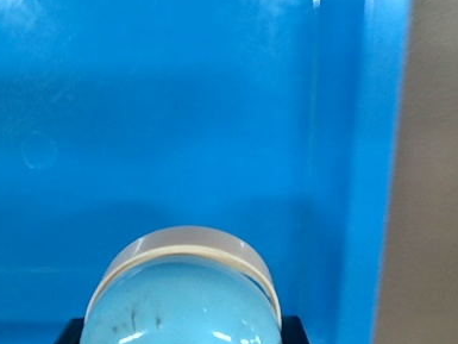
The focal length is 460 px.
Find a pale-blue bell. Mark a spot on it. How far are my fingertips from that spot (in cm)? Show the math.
Where the fingertips would meet: at (184, 336), depth ≈ 16.4 cm
Pale-blue bell: at (184, 338), depth ≈ 11.4 cm
Ahead = object depth - fingertip depth = 11.4 - 16.4 = -5.0 cm
Right of the fingertips ≈ 0.4 cm
Down from the fingertips ≈ -1.7 cm
Straight-line distance = √(ahead² + right² + down²) = √((-5.0)² + 0.4² + (-1.7)²) = 5.3 cm
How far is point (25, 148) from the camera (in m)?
0.19
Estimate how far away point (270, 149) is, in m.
0.19
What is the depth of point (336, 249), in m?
0.18
